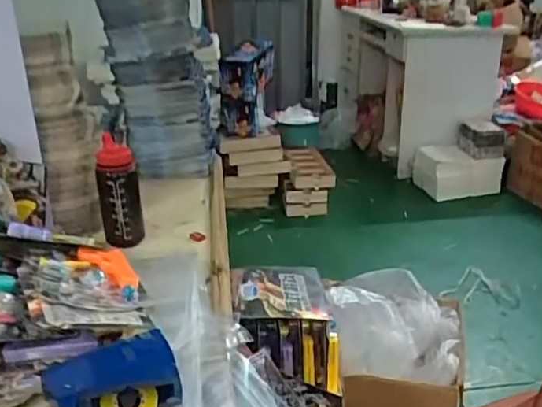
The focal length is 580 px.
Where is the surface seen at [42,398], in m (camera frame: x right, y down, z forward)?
(-0.255, 0.218, 0.662)

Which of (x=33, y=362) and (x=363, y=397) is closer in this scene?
(x=33, y=362)

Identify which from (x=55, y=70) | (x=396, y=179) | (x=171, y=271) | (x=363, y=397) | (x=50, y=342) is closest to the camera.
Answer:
(x=50, y=342)

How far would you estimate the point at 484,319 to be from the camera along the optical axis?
181.7cm

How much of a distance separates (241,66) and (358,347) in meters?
1.600

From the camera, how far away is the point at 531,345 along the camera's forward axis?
1702 mm

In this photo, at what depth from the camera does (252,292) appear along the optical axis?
90.2 centimetres

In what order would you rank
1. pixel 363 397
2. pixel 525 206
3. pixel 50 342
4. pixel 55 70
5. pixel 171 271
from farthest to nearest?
pixel 525 206, pixel 363 397, pixel 55 70, pixel 171 271, pixel 50 342

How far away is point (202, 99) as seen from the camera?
1.245 meters

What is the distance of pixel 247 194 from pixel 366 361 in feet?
4.680

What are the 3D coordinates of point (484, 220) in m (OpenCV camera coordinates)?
(0.874, 0.071, 2.342)

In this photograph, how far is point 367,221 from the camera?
2482 millimetres

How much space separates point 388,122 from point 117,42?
170.5 centimetres

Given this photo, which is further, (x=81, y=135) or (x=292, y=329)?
(x=81, y=135)

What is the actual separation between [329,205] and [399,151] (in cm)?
53.4

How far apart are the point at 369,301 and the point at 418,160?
5.687ft

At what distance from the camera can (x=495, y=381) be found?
155.7cm

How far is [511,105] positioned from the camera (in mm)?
2617

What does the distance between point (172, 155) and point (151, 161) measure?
46 millimetres

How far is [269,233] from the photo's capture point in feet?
7.937

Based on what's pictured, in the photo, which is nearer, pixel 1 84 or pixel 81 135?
pixel 1 84

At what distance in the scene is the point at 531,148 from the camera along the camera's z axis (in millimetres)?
2380

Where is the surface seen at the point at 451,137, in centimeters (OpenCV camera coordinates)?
(88.0, -32.2, 280.0)
